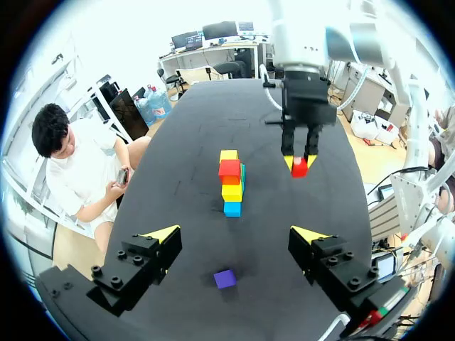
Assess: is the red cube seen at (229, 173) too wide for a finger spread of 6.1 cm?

No.

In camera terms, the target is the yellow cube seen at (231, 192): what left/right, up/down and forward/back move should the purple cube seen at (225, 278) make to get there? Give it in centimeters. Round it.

Right: 1 cm, up: 15 cm and forward: 3 cm.

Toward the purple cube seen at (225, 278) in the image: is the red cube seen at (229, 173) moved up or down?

Down.

